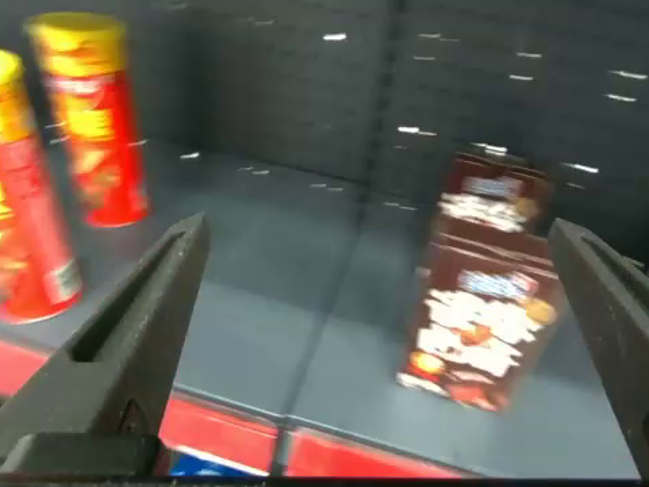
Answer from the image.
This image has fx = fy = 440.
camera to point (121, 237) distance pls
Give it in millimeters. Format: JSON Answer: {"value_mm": 495}
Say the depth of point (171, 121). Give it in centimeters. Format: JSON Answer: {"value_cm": 63.7}
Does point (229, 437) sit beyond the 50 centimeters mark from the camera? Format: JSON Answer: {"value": false}
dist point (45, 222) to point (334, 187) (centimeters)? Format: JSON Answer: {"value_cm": 34.0}
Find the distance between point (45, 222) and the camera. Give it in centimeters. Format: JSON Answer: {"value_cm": 39.1}
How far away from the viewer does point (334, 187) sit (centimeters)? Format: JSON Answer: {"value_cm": 61.0}
